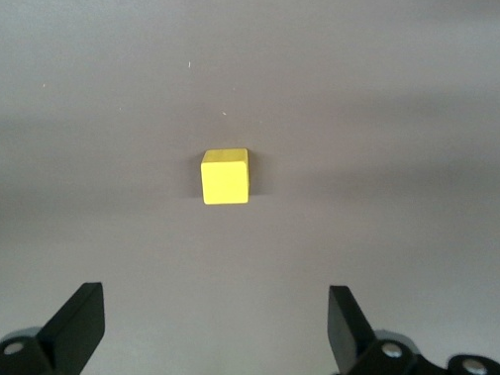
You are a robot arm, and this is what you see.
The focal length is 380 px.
EE vertical move in image to aim at the bright yellow block = Up.
the bright yellow block approach-axis distance ahead of gripper = 250 mm.
